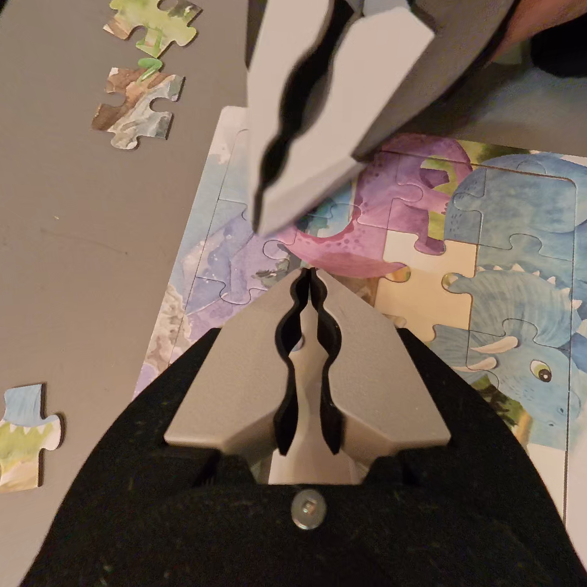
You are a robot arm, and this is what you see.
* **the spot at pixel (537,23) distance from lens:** 10.2 cm
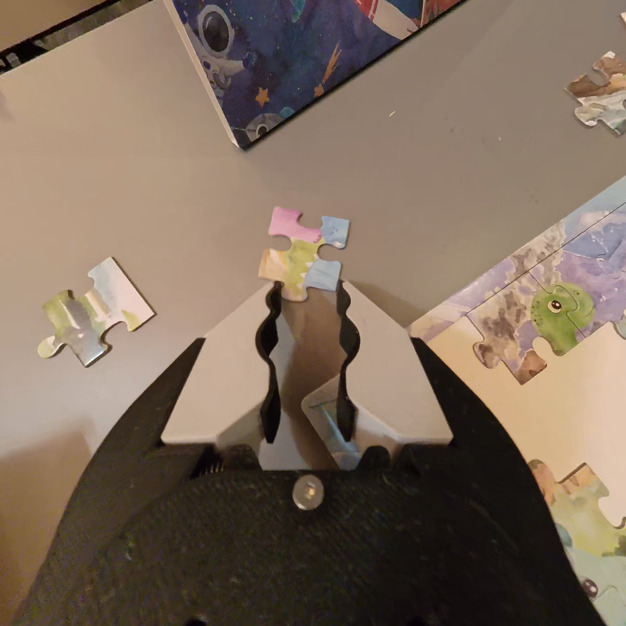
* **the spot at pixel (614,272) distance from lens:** 15.3 cm
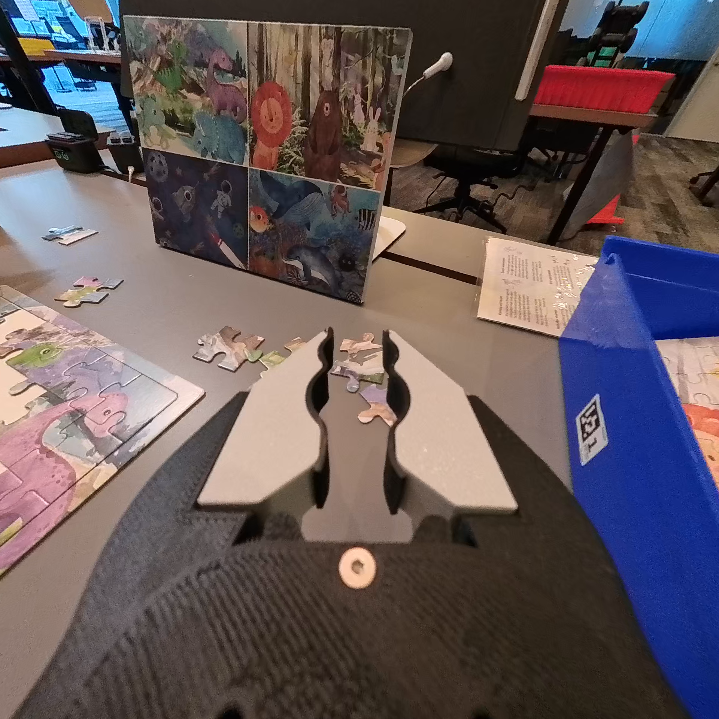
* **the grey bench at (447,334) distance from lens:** 30.8 cm
